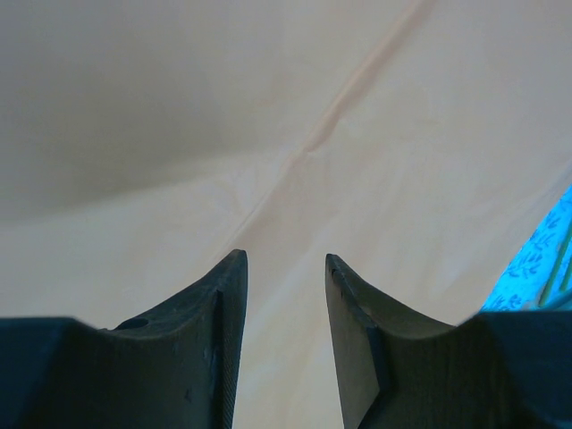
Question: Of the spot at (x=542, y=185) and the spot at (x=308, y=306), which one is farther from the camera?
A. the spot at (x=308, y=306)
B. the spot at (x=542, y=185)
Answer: B

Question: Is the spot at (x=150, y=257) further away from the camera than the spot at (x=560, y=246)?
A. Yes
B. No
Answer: B

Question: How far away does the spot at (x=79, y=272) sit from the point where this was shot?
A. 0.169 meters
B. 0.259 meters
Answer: A

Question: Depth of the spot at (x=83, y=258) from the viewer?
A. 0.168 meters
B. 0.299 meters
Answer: A

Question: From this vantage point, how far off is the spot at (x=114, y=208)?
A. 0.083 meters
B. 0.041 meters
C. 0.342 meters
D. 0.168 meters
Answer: D

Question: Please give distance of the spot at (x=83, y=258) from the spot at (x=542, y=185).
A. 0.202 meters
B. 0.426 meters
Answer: B

